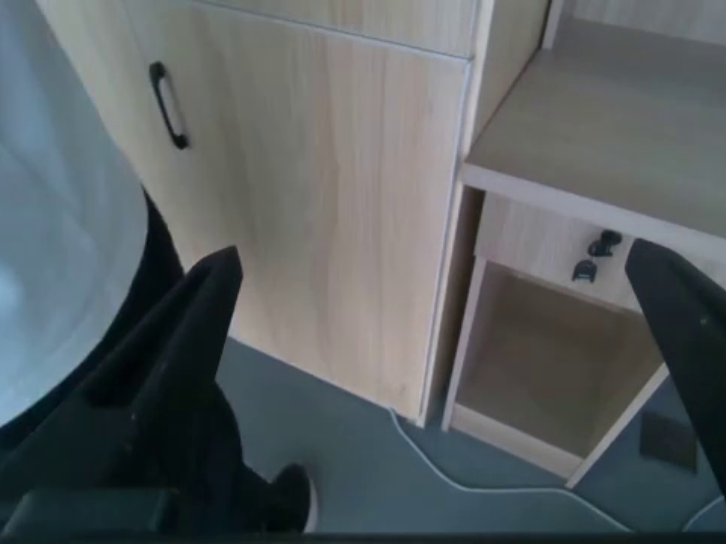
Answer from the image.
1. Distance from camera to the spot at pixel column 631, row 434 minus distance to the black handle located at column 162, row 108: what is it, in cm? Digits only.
38.2
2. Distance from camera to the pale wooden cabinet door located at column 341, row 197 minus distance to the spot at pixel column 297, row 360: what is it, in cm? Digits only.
-38.8
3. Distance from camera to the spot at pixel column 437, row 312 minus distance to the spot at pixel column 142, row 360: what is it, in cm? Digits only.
64.8
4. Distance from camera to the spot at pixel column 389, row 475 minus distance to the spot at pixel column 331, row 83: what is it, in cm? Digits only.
44.9
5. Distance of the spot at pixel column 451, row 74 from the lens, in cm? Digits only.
48.8
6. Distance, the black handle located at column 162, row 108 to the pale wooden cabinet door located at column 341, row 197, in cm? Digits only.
26.6
